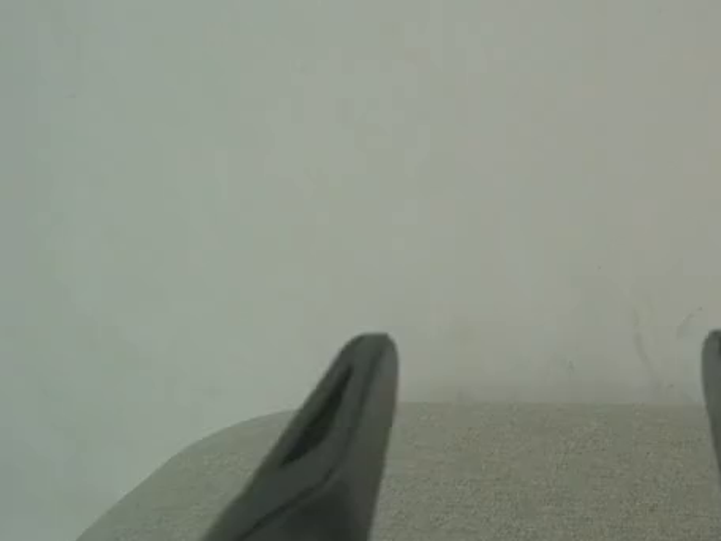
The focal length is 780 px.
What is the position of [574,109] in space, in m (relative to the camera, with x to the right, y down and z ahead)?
(0.139, -0.107, 0.500)

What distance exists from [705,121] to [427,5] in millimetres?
197

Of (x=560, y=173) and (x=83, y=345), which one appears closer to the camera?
(x=560, y=173)

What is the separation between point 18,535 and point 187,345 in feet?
1.321

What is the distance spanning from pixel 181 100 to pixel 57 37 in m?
0.105

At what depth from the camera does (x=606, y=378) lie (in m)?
0.591

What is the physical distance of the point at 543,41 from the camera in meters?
0.487

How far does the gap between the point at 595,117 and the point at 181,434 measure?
0.519 m

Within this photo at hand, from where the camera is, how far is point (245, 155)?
63.2 centimetres

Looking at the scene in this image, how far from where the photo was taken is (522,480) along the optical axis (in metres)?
0.403

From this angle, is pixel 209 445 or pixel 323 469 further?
pixel 209 445

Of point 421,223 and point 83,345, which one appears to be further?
point 83,345

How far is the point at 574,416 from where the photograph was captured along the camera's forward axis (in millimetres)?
453

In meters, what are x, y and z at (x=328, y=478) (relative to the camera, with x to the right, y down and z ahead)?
(-0.003, 0.022, 0.086)

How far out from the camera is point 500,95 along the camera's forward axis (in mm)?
518

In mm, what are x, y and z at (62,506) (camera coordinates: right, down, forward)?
(-307, 251, 942)

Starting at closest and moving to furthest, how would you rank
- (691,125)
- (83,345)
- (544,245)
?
(691,125), (544,245), (83,345)

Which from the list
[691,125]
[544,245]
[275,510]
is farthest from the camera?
[544,245]

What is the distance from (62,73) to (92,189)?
0.095 m

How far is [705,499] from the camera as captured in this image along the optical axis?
341 mm

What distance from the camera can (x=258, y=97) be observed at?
60.2 centimetres

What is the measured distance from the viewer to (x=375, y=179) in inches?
23.45

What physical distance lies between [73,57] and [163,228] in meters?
0.146
